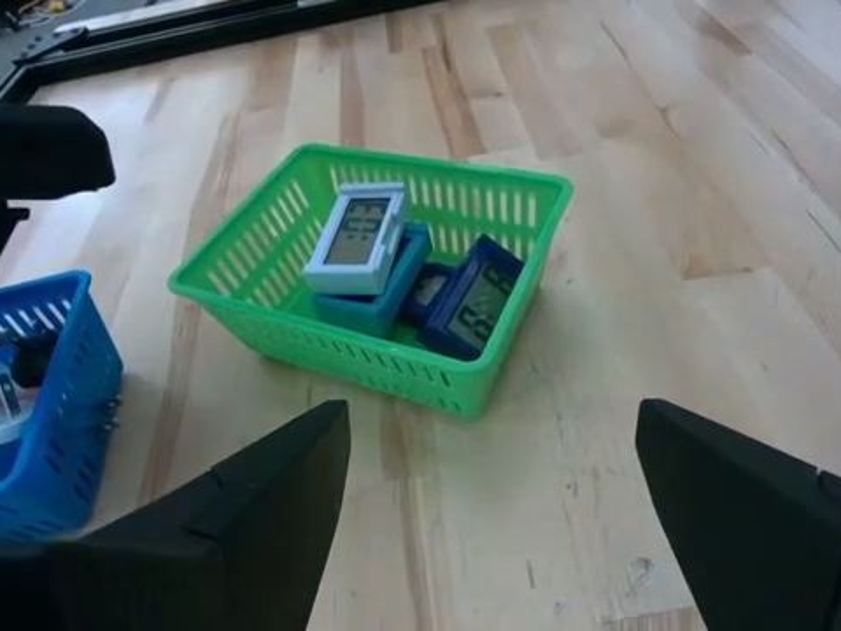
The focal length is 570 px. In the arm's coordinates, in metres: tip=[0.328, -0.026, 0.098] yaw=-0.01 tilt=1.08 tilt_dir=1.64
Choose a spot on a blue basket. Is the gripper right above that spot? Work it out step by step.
Blue basket: at (30, 507)
Spot straight below the gripper: (526, 594)
Error right in the picture ~ -0.175 m
Error up in the picture ~ 0.027 m
Picture right, in the arm's axes = (cos(yaw), sin(yaw)) = (cos(-0.01), sin(-0.01)) = (1.000, -0.010)
Picture up, in the arm's axes = (-sin(yaw), cos(yaw)) = (0.010, 1.000)
Move = error right * picture right + error up * picture up = -0.175 * (1.000, -0.010) + 0.027 * (0.010, 1.000) = (-0.175, 0.029) m
Target = tip + move = (0.328, -0.026) + (-0.175, 0.029) = (0.153, 0.003) m
Distance to move = sqrt((-0.175)**2 + 0.029**2) = 0.177 m
Lined up (within 0.02 m)? 0.177 >= 0.02, so no
